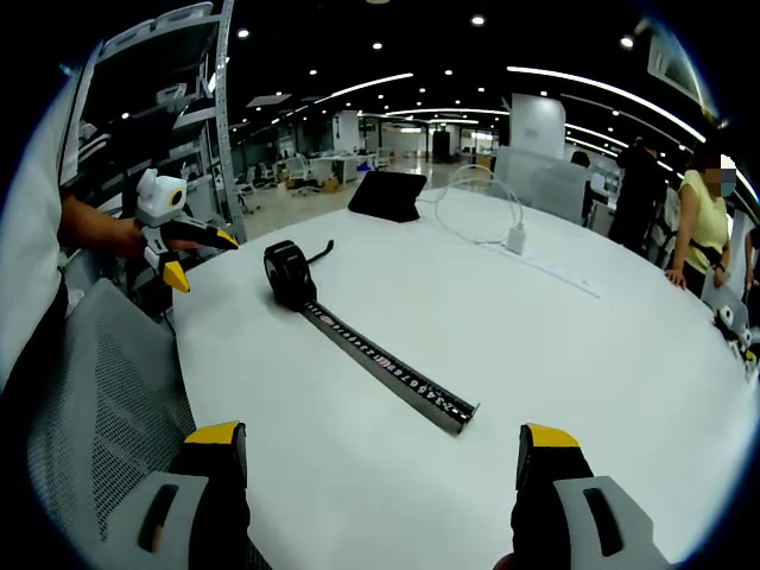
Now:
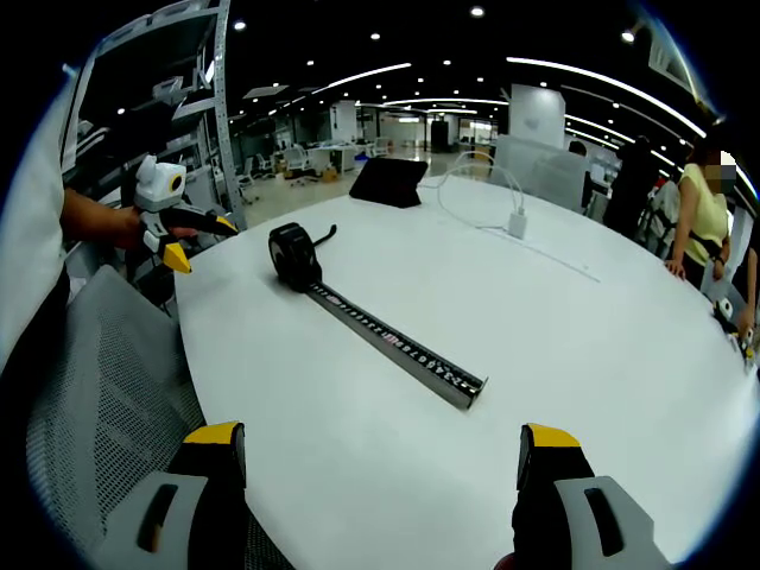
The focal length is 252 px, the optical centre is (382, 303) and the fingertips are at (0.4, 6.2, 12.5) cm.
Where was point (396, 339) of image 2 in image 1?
[388, 362]
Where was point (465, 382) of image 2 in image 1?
[456, 407]
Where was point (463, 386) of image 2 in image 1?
[454, 412]
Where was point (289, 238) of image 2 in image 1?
[283, 257]
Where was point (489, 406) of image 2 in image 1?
[481, 431]
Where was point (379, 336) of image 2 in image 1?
[371, 359]
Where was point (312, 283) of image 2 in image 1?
[307, 302]
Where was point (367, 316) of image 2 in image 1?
[360, 338]
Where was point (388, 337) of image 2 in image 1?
[381, 361]
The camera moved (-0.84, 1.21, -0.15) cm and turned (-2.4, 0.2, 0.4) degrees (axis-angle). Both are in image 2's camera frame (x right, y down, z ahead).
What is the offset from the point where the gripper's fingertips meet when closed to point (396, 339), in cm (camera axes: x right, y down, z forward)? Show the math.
Match in image 1: (388, 362)
Lens distortion: too large to triangulate
Depth by eye ≈ 24.8 cm
Right of the camera = (x - centre x) · depth / focal length = (396 - 382) · 24.8 / 252 = 1.4 cm
Down from the camera = (y - centre y) · depth / focal length = (339 - 303) · 24.8 / 252 = 3.5 cm
Offset = (right, down, depth) - fingertips = (1.4, 3.5, 24.8) - (0.4, 6.2, 12.5) = (1.0, -2.7, 12.3) cm
Would the fingertips close on that exact spot? no
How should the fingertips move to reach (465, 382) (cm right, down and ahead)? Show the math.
Match in image 1: (456, 407)
Lens distortion: too large to triangulate
Depth by eye ≈ 20.0 cm
Right of the camera ≈ 7.1 cm
Down from the camera ≈ 6.7 cm
Offset = (right, down, depth) - fingertips = (7.1, 6.7, 20.0) - (0.4, 6.2, 12.5) = (6.7, 0.5, 7.5) cm
Would the fingertips close on that exact spot? no
